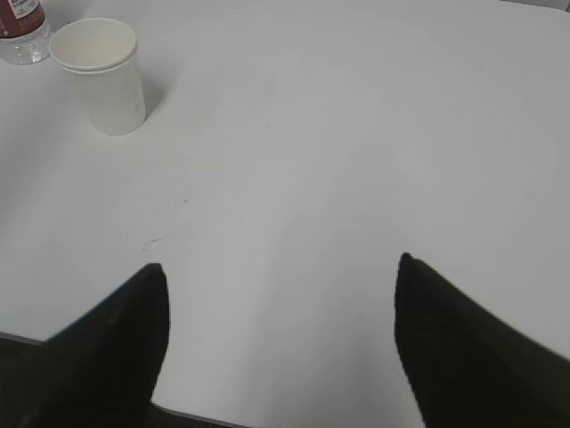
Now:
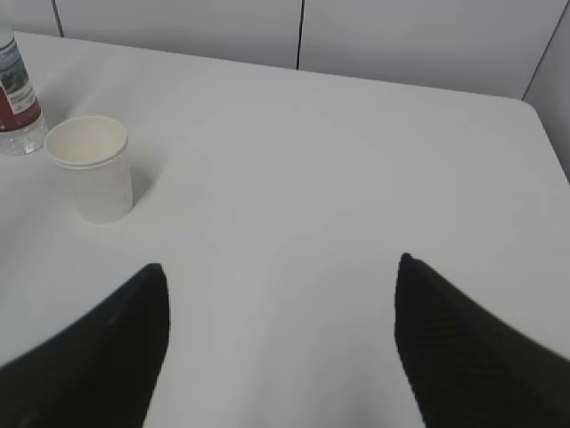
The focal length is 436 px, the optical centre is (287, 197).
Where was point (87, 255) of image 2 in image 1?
[102, 167]
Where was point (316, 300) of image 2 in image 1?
[336, 215]
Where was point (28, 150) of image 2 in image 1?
[34, 59]
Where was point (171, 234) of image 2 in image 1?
[186, 148]
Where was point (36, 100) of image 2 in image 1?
[39, 3]
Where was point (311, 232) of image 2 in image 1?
[331, 147]
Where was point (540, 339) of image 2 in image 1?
[567, 256]
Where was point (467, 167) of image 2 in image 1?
[501, 79]
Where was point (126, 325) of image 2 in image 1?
on the gripper
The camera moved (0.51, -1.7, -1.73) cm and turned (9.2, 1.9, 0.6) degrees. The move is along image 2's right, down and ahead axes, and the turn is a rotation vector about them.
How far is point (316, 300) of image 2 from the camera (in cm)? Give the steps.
Same point in image 1: (336, 215)
Lens distortion: small
With the camera's turn undone = (336, 215) rotated by (-9.2, -1.9, -0.6) degrees = (323, 286)
Shift in y = 286 − 300 = -14 px
Pixels from centre = 286 − 197 = 89 px
Depth = (focal length × move down − pixels from centre × move ahead) / shift = (436 × (-1.7) − 89 × (-1.73)) / (-14) = (-741.2 − (-153.97)) / (-14) = -587.23 / (-14) = 41.9 cm
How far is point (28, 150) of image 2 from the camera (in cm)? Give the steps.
Same point in image 1: (34, 59)
Lens distortion: small
With the camera's turn undone = (34, 59) rotated by (-9.2, -1.9, -0.6) degrees = (23, 134)
Shift in y = 134 − 150 = -16 px
Pixels from centre = 134 − 197 = -63 px
Depth = (focal length × move down − pixels from centre × move ahead) / shift = (436 × (-1.7) − (-63) × (-1.73)) / (-16) = (-741.2 − 108.99) / (-16) = -850.19 / (-16) = 53.1 cm
